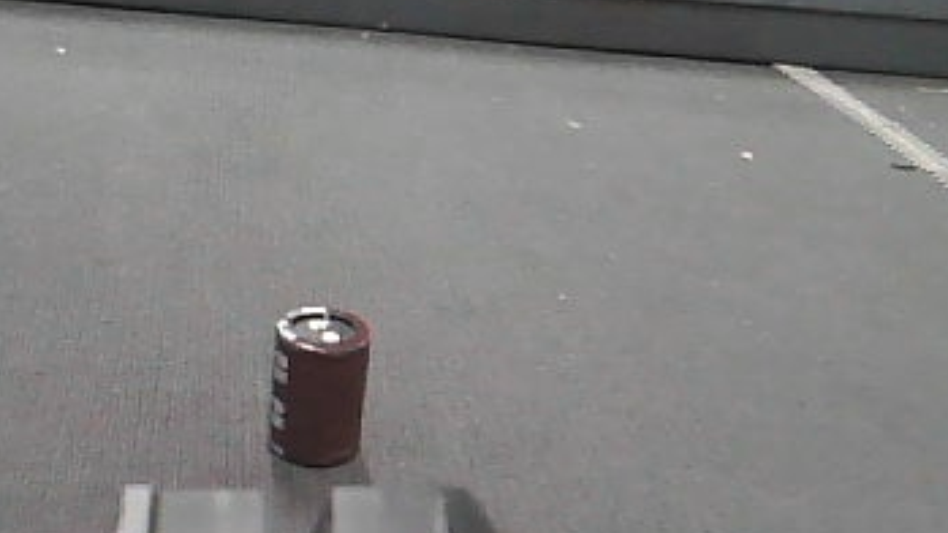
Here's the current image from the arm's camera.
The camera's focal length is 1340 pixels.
Does the cylindrical capacitor measure less than 50 millimetres from side to side? -> Yes.
How far does the cylindrical capacitor lie from the point of view of this shot? In millimetres, please. Tell me briefly. -> About 408 millimetres from the camera.
How long is the cylindrical capacitor in actual size? In millimetres, please. Tell me briefly. -> Roughly 49 millimetres.
